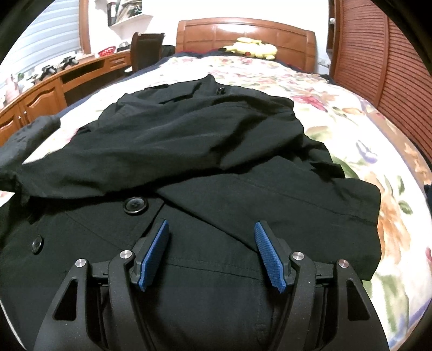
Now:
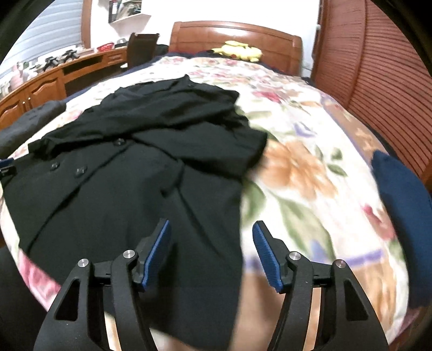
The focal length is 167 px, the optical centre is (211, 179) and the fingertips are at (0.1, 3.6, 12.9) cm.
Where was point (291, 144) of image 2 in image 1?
[369, 179]
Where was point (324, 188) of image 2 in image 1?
[404, 241]
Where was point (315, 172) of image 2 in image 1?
[394, 219]
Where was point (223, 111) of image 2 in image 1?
[297, 136]
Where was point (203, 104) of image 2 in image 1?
[260, 121]
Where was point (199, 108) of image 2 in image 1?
[259, 131]
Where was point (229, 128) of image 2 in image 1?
[324, 175]
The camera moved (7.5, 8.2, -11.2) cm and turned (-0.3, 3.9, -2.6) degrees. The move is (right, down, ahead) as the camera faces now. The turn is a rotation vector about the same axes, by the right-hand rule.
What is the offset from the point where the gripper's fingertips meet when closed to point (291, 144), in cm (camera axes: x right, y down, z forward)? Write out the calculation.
Same point in image 1: (369, 179)
Lens distortion: too large to triangulate
Estimated depth ~ 30.0 cm
Right of the camera ~ 16.1 cm
Down from the camera ~ -7.0 cm
Offset = (right, down, depth) - fingertips = (16.1, -7.0, 30.0) - (0.1, 3.6, 12.9) = (16.0, -10.6, 17.1) cm
Between the fingers? no
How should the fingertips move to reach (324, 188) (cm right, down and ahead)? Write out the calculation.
Same point in image 1: (404, 241)
Lens distortion: too large to triangulate
Estimated depth ~ 22.0 cm
Right of the camera ~ 18.1 cm
Down from the camera ~ 1.6 cm
Offset = (right, down, depth) - fingertips = (18.1, 1.6, 22.0) - (0.1, 3.6, 12.9) = (18.0, -2.0, 9.1) cm
Between the fingers? no
